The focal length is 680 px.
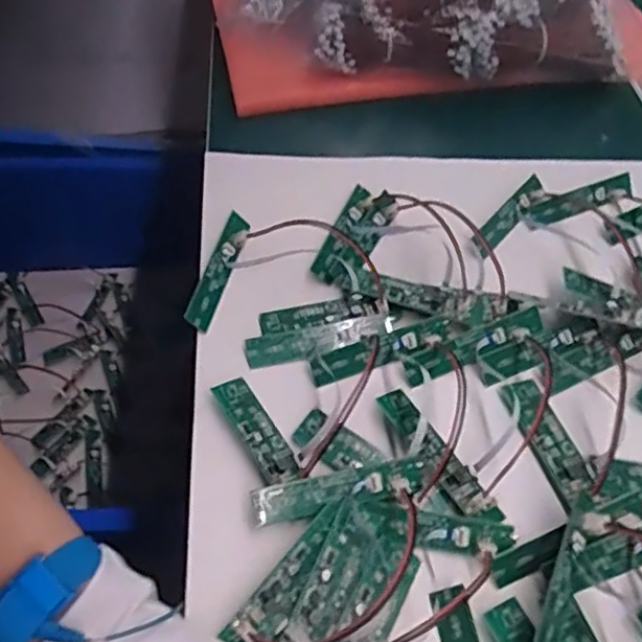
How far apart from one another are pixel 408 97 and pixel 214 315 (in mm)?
265

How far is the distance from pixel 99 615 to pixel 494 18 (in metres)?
0.48

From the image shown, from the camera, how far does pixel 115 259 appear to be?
0.89 m

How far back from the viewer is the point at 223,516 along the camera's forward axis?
33.3 centimetres

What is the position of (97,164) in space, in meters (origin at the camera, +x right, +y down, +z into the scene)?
(-0.259, -0.182, 0.762)

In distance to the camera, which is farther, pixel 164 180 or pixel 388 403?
pixel 164 180

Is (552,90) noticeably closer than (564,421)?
No

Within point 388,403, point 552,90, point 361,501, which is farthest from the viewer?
point 552,90

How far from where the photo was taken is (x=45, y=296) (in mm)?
829

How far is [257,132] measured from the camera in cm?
52.9

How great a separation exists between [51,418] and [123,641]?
0.51m

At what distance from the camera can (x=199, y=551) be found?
1.056 feet

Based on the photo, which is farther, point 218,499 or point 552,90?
point 552,90

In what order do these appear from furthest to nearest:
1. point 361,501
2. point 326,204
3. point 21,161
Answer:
1. point 21,161
2. point 326,204
3. point 361,501

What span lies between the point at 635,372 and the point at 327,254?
18.8 cm

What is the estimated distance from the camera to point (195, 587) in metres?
0.31

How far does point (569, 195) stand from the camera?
0.47m

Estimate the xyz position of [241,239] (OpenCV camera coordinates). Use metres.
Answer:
(-0.051, -0.052, 0.426)

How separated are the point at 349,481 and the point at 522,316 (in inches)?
5.84

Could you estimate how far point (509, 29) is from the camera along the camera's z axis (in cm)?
52.5

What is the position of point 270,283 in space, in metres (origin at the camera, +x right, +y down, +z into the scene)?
(-0.031, -0.023, 0.413)

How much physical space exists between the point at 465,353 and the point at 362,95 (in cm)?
24.8

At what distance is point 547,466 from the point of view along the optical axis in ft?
1.17
